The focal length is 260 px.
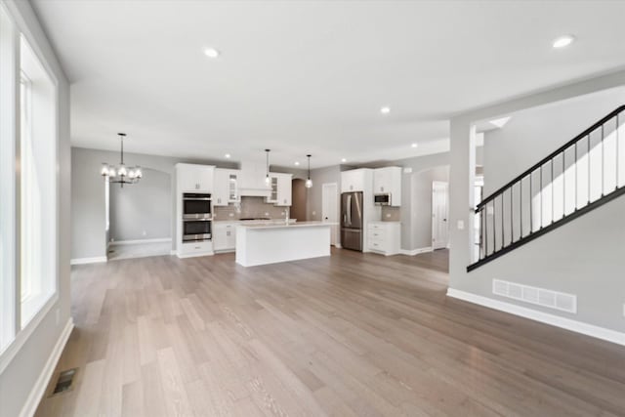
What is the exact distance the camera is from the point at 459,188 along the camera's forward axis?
3.96m

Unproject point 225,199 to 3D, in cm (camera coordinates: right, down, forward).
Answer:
(-263, -26, 785)

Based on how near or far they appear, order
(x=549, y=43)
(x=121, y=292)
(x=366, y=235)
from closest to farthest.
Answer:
(x=549, y=43) < (x=121, y=292) < (x=366, y=235)

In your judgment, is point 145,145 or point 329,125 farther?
point 145,145

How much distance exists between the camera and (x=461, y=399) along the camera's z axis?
188cm

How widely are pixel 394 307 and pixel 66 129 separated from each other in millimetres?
4463

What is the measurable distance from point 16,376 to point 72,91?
125 inches

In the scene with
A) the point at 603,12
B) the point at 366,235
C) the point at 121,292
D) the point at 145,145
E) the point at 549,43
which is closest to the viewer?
the point at 603,12

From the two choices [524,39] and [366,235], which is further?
[366,235]

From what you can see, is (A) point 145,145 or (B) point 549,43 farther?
(A) point 145,145

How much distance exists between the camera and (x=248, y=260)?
601cm

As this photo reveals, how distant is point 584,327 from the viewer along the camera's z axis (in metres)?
2.93

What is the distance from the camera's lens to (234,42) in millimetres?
2213

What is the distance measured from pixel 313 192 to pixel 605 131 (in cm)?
747

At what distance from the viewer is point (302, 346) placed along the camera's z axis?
261 cm

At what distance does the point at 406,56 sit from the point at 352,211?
19.8 feet

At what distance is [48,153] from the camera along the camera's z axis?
2330mm

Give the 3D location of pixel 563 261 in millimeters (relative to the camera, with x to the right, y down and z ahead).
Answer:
(2997, 629, 3113)

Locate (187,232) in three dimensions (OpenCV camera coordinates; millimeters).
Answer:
(-3391, 660, 7059)

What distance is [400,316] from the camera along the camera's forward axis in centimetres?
330

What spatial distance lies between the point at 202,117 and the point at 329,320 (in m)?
3.56

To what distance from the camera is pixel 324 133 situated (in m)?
5.02

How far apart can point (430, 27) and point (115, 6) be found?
2.28 meters
